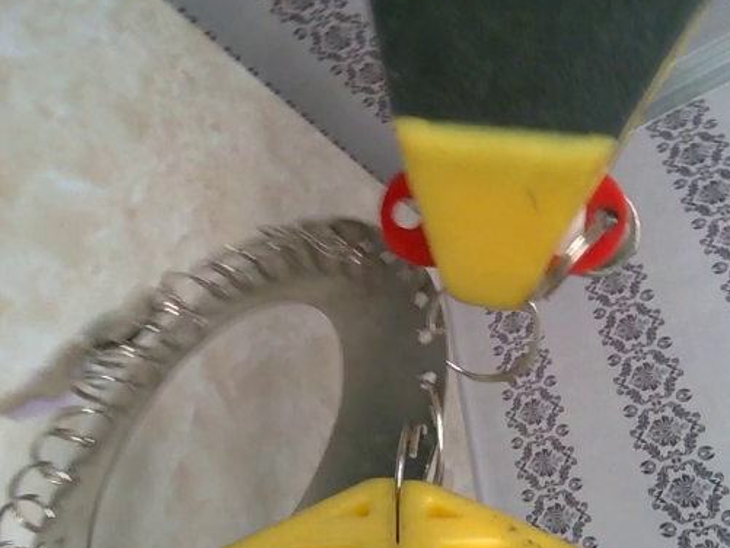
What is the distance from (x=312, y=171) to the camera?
2.030 feet

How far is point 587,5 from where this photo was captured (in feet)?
0.27

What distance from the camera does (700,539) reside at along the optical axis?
19.74 inches

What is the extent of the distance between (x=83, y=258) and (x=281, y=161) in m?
0.26

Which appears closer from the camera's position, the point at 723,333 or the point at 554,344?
the point at 723,333

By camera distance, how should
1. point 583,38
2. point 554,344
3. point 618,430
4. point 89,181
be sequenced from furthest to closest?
1. point 554,344
2. point 618,430
3. point 89,181
4. point 583,38

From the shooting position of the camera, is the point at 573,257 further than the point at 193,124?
No

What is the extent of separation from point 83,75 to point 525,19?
0.41 m

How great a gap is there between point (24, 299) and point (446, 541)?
31.3 centimetres

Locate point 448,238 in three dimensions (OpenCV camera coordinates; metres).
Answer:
(0.015, -0.006, 0.103)

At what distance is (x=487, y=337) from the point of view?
2.417ft

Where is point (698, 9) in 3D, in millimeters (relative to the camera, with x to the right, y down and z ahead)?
(49, -39, 82)

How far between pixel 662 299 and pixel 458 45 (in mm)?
618

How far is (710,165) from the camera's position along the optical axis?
2.116ft

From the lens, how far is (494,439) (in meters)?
0.67

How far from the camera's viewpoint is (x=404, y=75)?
3.67 inches

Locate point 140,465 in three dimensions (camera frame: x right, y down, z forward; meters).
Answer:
(-0.127, 0.108, 0.326)

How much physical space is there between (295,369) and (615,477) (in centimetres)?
35.9

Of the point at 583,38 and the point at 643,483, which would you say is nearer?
the point at 583,38

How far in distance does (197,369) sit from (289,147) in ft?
0.95

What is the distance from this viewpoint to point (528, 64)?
8.7 cm

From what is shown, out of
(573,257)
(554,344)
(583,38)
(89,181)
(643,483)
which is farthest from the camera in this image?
(554,344)

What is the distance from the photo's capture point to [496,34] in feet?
0.29
